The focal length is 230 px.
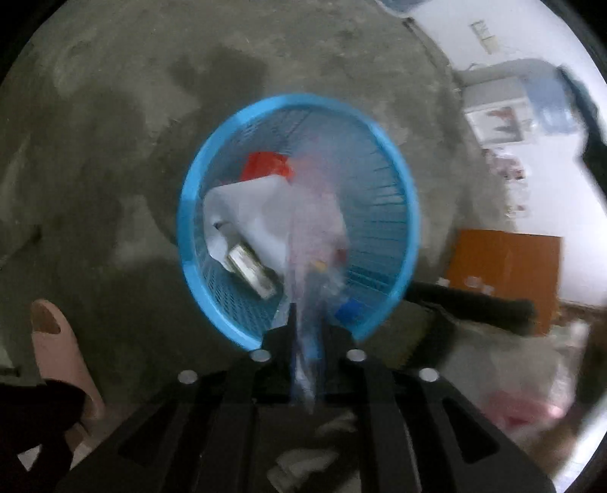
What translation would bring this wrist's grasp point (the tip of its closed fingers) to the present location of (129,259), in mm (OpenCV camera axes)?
(-215, -29, 102)

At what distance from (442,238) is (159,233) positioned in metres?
0.595

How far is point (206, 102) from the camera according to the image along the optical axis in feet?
0.844

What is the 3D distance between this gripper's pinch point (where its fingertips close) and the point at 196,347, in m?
0.228

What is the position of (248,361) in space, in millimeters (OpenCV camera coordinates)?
(-18, 36, 72)

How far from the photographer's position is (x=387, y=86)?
0.406m

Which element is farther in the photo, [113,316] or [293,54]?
[293,54]

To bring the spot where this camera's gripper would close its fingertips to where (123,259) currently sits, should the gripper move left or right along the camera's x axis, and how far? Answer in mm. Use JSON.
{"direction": "left", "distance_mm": 223}

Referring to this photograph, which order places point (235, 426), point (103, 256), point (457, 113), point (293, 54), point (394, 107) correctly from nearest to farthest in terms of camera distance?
point (235, 426)
point (103, 256)
point (293, 54)
point (394, 107)
point (457, 113)

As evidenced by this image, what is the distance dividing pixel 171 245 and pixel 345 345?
0.251 meters

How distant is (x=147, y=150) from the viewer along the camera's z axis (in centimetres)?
22.8

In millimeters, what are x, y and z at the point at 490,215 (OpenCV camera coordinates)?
(762, -160, 716)

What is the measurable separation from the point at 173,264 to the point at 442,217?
22.78 inches

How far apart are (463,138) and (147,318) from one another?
945 millimetres

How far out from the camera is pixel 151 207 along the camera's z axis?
241 millimetres

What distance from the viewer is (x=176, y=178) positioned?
25.2 cm

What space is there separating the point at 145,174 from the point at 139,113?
93mm

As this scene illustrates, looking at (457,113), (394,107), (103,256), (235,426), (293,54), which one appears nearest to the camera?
(235,426)

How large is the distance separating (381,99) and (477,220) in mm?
537

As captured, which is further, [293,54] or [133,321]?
[293,54]

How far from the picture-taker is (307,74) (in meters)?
0.318

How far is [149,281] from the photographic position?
0.810 ft

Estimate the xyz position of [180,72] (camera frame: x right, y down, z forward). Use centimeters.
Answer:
(-17.9, -26.7, 22.8)

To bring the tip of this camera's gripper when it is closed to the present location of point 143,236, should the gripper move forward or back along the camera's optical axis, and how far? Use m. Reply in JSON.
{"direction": "forward", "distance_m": 0.109}

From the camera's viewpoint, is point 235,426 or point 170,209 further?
point 170,209

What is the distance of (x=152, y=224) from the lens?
0.799 ft

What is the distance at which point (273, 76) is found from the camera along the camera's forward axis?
0.293 meters
